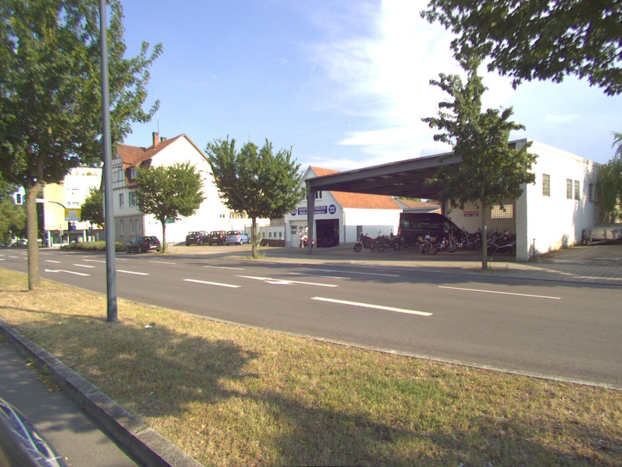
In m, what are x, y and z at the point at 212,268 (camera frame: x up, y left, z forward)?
(-1.60, 4.61, 18.45)

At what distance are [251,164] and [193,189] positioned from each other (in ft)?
31.9

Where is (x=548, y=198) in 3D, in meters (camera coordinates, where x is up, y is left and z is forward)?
(1.60, -11.14, 17.70)

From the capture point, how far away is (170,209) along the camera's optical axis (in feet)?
101

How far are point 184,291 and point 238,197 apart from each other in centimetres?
1342

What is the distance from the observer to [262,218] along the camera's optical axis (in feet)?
78.6

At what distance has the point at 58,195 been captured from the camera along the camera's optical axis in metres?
72.9

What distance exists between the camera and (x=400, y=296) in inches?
361

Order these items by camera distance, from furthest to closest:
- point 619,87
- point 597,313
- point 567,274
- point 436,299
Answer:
1. point 567,274
2. point 436,299
3. point 597,313
4. point 619,87

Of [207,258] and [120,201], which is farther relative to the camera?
[120,201]

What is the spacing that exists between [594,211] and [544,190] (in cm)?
825

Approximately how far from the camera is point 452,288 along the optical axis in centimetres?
1030

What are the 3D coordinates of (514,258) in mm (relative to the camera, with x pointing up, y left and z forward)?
(-1166, -9694, 18039)

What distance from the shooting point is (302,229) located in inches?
1706

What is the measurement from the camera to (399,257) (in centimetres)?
2126

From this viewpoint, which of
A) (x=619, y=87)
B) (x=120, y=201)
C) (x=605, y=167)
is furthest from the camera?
(x=120, y=201)

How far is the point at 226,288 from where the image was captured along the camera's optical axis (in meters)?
10.9

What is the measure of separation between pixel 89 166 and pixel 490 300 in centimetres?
959

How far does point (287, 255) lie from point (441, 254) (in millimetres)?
10198

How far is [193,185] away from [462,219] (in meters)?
25.7

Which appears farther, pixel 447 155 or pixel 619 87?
pixel 447 155

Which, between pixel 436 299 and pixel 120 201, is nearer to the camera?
pixel 436 299

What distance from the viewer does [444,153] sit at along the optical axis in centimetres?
1875
